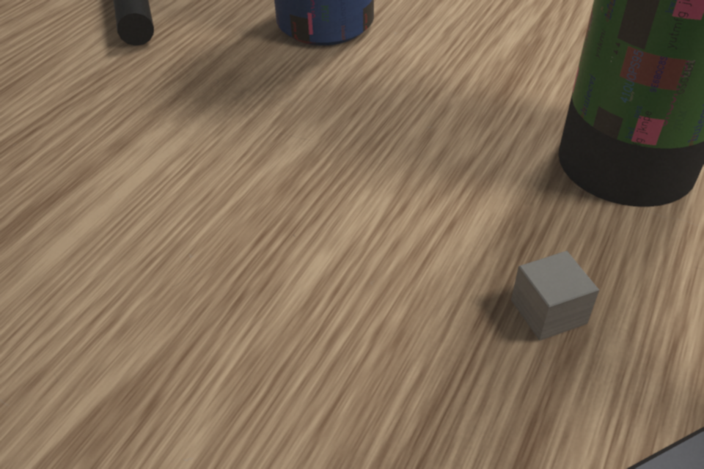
### How much is the distance from the cube at x=554, y=294 to pixel x=116, y=305 (inches)? Answer in a sentence.
They're about 8.0 inches apart.

### Quick one: depth of the cube at x=554, y=294 (inches)? Answer in a sentence.
Its depth is about 12.0 inches.

### How far does pixel x=685, y=184 sit from pixel x=379, y=314 (inches)? Tell me briefly.
Around 7.0 inches.

